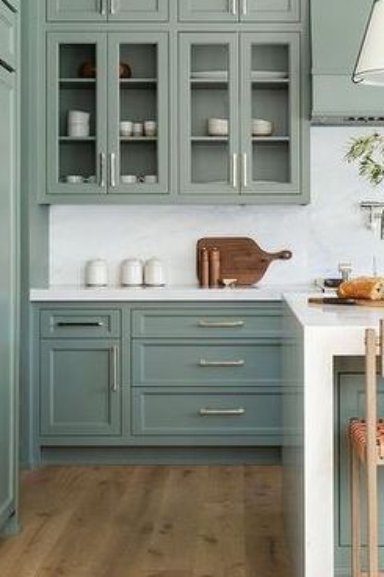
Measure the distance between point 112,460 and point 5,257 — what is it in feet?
5.69

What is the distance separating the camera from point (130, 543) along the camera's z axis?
3.88 meters

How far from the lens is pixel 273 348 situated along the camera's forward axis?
509 centimetres

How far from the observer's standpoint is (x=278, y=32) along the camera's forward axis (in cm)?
519

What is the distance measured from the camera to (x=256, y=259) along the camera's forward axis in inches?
217

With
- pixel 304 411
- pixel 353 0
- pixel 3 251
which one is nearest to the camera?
pixel 304 411

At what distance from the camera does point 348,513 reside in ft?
9.63

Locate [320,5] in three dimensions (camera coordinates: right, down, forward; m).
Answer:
(0.67, -1.47, 5.08)

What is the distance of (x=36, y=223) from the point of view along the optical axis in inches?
208

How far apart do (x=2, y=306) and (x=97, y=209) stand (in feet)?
6.32

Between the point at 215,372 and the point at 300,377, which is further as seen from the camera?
the point at 215,372

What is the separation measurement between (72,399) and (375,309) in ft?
8.10

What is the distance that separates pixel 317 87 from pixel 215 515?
220 cm

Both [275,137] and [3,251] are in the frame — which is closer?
[3,251]

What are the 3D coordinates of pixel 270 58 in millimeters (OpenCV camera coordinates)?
(427, -1255, 5369)

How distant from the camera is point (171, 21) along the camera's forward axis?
5.19m

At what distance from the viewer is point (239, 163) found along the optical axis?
206 inches

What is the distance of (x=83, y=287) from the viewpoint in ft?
17.7

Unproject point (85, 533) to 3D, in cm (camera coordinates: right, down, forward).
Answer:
(-41, 96, 401)

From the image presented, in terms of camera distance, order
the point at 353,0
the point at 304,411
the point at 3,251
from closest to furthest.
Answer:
the point at 304,411, the point at 3,251, the point at 353,0

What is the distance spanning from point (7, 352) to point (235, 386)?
1.58 m

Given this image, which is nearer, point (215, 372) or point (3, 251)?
point (3, 251)

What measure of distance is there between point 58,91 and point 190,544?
8.40ft
